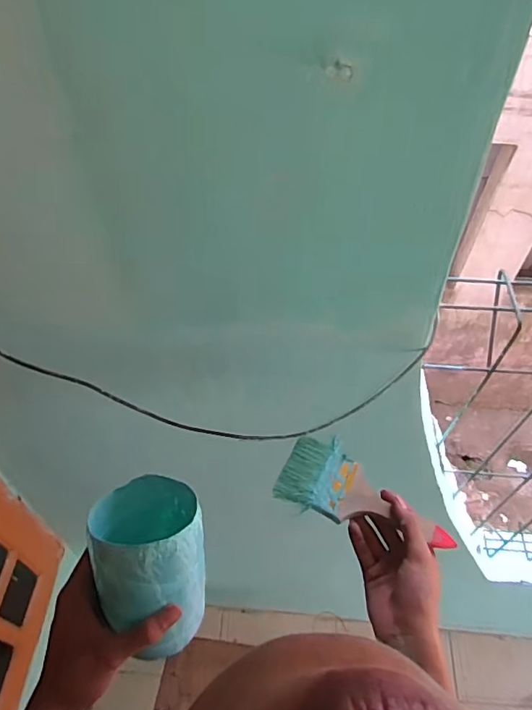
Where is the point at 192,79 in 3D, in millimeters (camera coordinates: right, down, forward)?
(-68, -254, 473)

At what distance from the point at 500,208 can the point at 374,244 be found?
1270 millimetres

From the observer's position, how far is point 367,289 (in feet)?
1.772

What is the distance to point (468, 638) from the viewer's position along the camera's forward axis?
1661 mm

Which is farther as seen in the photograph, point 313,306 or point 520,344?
point 520,344

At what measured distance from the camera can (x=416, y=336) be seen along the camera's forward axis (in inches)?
21.93

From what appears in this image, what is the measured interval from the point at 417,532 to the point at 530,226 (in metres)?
1.406

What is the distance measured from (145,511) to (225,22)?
0.433 m

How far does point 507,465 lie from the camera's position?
212.7 centimetres

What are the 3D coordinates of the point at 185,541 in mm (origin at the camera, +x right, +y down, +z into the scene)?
(-61, 141, 391)

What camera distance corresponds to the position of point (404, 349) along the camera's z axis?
57.1cm

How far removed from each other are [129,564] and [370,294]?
34.3 centimetres

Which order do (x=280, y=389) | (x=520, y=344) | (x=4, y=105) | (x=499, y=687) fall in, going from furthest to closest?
(x=520, y=344)
(x=499, y=687)
(x=280, y=389)
(x=4, y=105)

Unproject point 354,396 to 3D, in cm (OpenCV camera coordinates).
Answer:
(10.8, 5.1, 63.1)

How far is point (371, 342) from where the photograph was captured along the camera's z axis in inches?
22.67

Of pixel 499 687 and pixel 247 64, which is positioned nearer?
pixel 247 64

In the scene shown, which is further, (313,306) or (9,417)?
(9,417)

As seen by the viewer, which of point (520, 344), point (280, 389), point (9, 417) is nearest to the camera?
point (280, 389)

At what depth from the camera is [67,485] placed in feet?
3.236

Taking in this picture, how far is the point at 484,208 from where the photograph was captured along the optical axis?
1612 mm

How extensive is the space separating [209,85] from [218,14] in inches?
2.23

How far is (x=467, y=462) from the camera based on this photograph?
2119 millimetres

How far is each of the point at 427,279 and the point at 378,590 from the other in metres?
0.311
